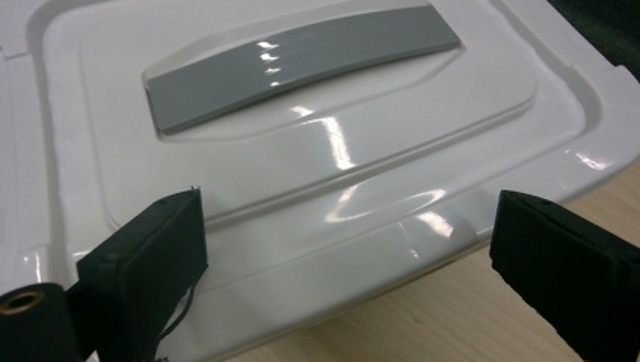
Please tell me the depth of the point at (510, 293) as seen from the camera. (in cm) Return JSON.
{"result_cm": 22.6}

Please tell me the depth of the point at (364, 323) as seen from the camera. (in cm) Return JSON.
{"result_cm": 21.3}

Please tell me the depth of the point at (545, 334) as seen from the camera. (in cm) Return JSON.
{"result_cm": 21.8}

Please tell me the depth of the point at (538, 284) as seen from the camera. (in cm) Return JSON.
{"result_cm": 7.8}

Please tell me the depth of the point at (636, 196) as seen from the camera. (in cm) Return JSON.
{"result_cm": 26.3}

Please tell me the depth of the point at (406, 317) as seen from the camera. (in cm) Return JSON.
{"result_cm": 21.6}

